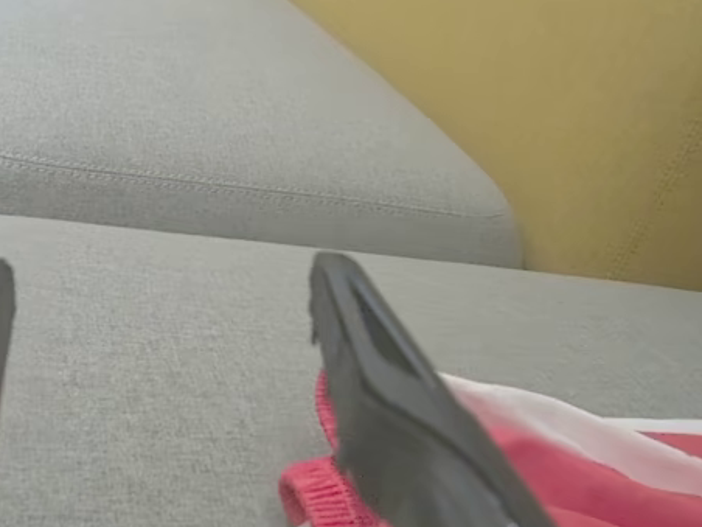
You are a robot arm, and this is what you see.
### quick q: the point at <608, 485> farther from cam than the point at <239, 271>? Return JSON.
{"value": false}

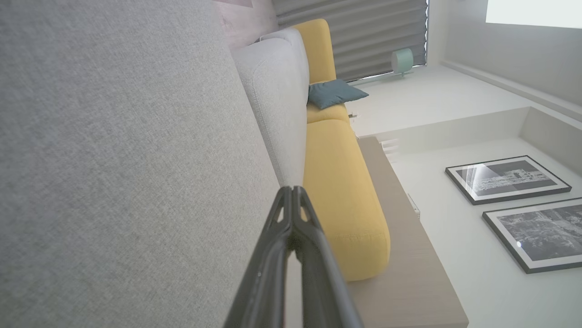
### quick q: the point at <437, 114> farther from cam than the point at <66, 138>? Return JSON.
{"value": true}

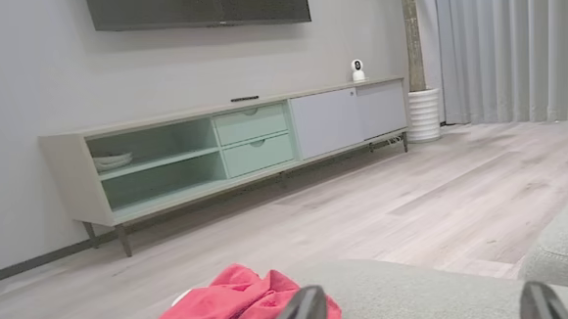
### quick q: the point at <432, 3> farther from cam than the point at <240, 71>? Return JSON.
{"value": true}

